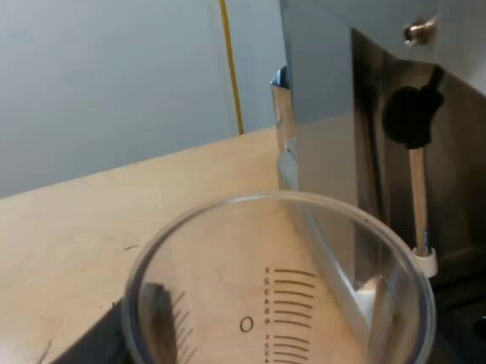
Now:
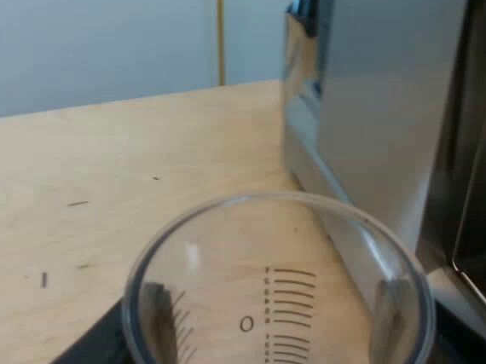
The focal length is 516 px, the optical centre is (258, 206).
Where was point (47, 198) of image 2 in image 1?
[107, 244]
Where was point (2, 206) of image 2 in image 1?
[76, 254]
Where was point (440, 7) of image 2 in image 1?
[345, 116]
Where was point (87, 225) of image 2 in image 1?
hidden
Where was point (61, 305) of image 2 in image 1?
hidden
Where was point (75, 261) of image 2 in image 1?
hidden
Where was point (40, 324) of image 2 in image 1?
hidden
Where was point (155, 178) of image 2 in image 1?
hidden
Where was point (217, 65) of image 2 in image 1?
[234, 101]
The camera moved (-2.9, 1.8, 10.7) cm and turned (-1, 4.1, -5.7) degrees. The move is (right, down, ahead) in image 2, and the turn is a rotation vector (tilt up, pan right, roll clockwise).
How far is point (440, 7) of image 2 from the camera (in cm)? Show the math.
Same point in image 1: (345, 116)
Lens distortion: small
With the camera's turn undone = (345, 116) rotated by (1, -4.1, 5.7) degrees = (317, 115)
Disparity in x = 317 − 440 = -123 px
Pixels from centre = 317 − 258 = 59 px
Depth = (focal length × move right − pixels from centre × move ahead) ÷ disparity = (516 × (-2.9) − 59 × 10.7) ÷ (-123) = (-1496.4 − 631.3) ÷ (-123) = -2127.7 ÷ (-123) = 17.3 cm
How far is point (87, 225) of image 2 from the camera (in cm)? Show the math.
Same point in image 1: hidden, so can't triangulate
Depth by eye ≈ 33.3 cm
